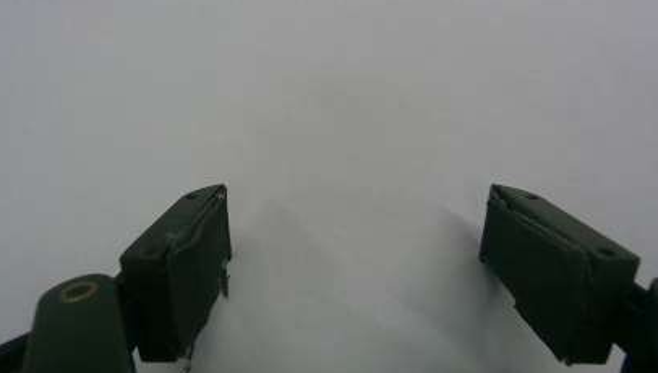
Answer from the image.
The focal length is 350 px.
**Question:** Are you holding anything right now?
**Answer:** No, nothing.

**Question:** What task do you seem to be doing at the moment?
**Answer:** I can't tell what the task is, as only my open gripper and a plain surface are in view.

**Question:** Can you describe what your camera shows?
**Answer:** I see two dark gripper fingers spread apart in front of a plain, pale grey-white surface with faint shadows on it.

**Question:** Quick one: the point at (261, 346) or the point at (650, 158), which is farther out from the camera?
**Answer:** The point at (650, 158) sits farther back.

